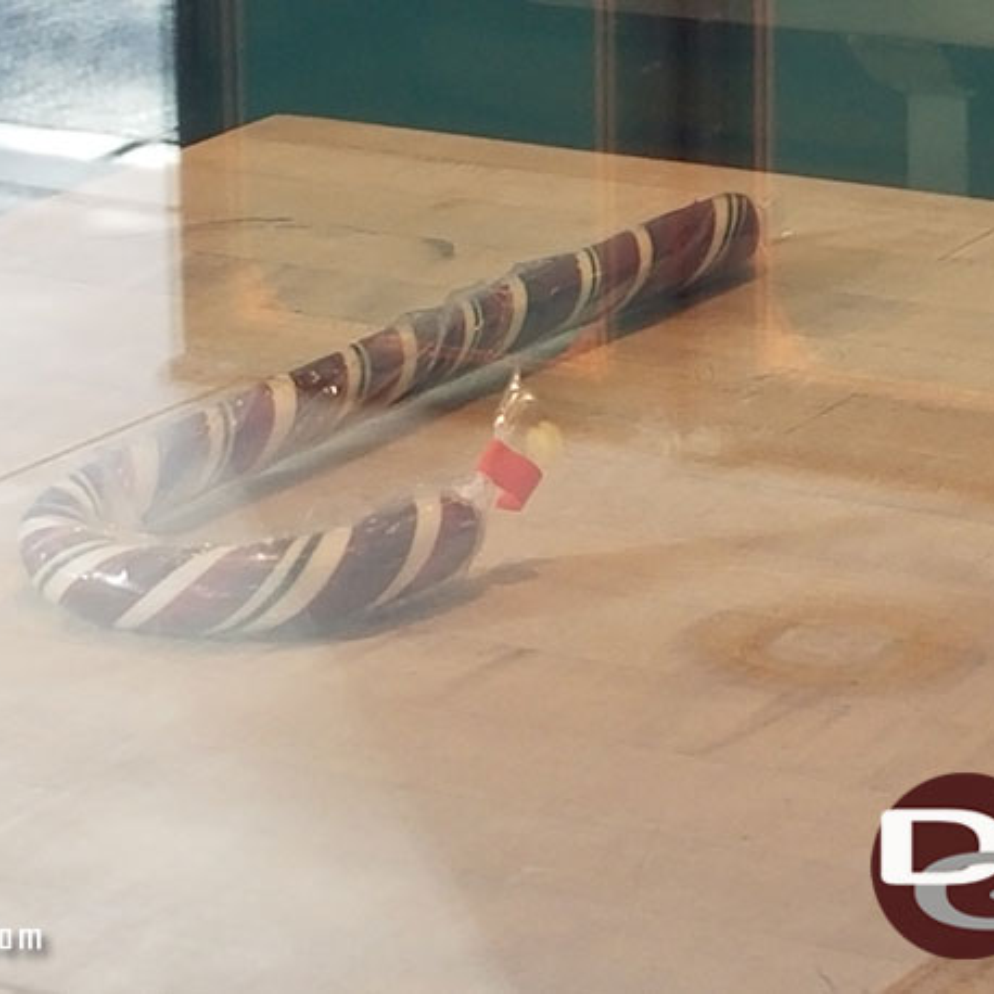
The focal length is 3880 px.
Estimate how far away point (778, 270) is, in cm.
142.8
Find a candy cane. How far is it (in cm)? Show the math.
Position in the image: (307, 415)
Edge pixels: (66, 604), (756, 213)
Size in pixels = √((756 − 66)² + (604 − 213)²) = 793 px
True size ≈ 30.0 cm
Distance = focal length × true size / size in pixels = 3880 × 30.0 / 793 = 146.8 cm
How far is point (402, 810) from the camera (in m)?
1.329
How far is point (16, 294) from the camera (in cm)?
157.2
